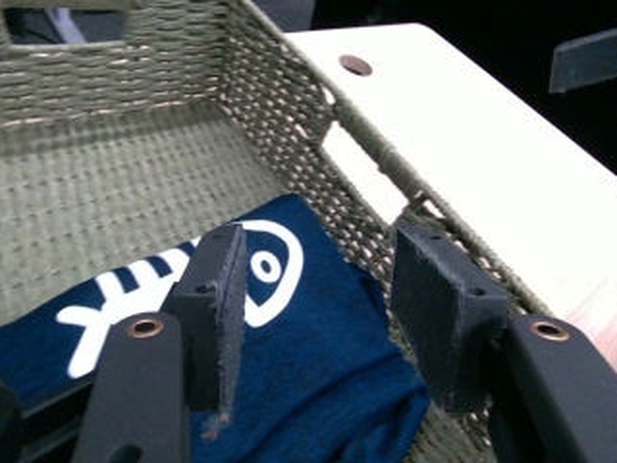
how far is point x=396, y=168 from point x=51, y=288 in real life
(in inches) Roughly is fine.
approximately 9 inches
Straight-line distance, point x=332, y=224 to the woven olive basket @ x=68, y=87 in inches? Roughly is fine.
approximately 9 inches
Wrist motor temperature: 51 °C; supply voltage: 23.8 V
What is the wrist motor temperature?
51 °C
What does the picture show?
A dark two-fingered gripper is over a woven basket holding a navy cloth with a white fish skeleton design, next to a pale tabletop.
Between point x=490, y=242 and the woven olive basket @ x=68, y=87, what's closest to the camera?
the woven olive basket @ x=68, y=87
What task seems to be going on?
The gripper seems to be picking up or placing a navy cloth in a woven basket.
